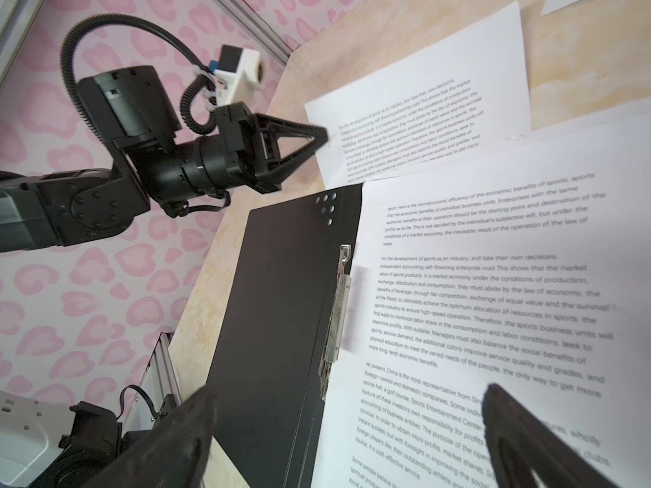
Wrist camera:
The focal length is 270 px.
The distance separating the surface at <323, 157> and the plain sheet located at <419, 96> is roughly 12.8 centimeters.
The straight-line distance between the surface at <515, 403> and the surface at <622, 240> is 11.9 centimeters.
The plain sheet located at <419, 96> is at a depth of 25.6 centimeters.
In camera coordinates, the surface at <622, 240> has a depth of 12.9 centimeters.
In this image, the depth of the surface at <513, 284> is roughly 15.9 centimeters.
From the lens, the surface at <515, 403> is about 7.7 centimeters away.
Comparing the surface at <163, 235> and the surface at <323, 157>, the smaller distance from the camera belongs to the surface at <323, 157>.
